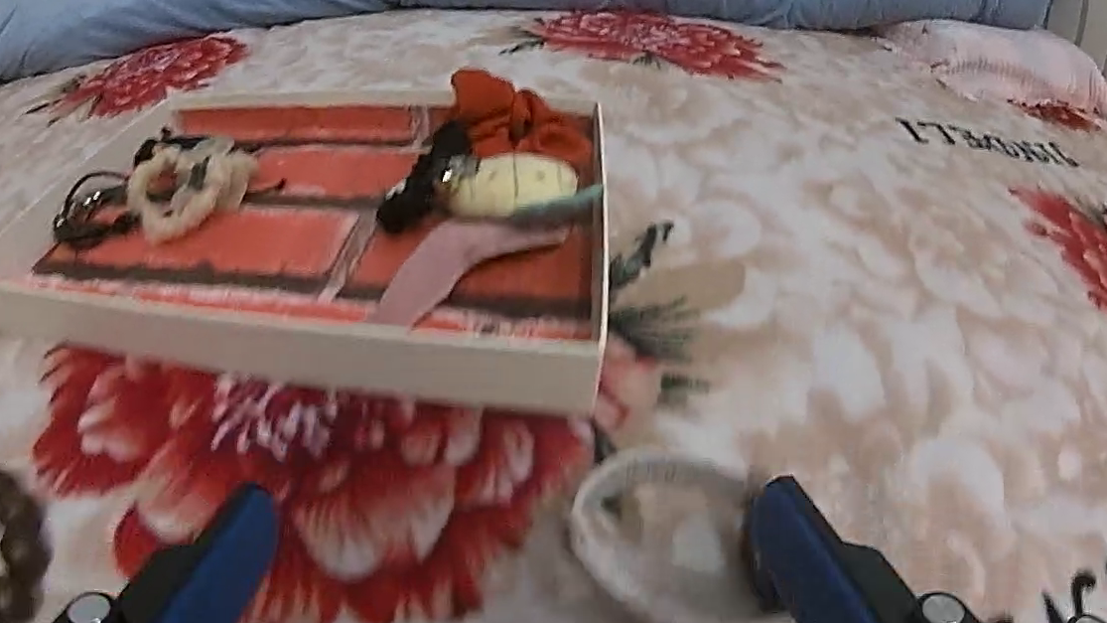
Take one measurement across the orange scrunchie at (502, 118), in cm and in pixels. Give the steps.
Actual size ≈ 7.7 cm
Opposite edges: (455, 107), (586, 134)
Size in pixels = √((586 - 455)² + (134 - 107)²) = 134 px
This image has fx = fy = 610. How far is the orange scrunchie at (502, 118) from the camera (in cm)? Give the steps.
Distance from the camera = focal length · actual size / size in pixels = 610 · 7.7 / 134 = 35.1 cm
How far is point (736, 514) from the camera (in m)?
0.190
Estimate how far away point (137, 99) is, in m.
0.519
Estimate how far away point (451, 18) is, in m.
0.675
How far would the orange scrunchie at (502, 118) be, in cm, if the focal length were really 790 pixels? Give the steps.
Distance from the camera = focal length · actual size / size in pixels = 790 · 7.7 / 134 = 45.4 cm
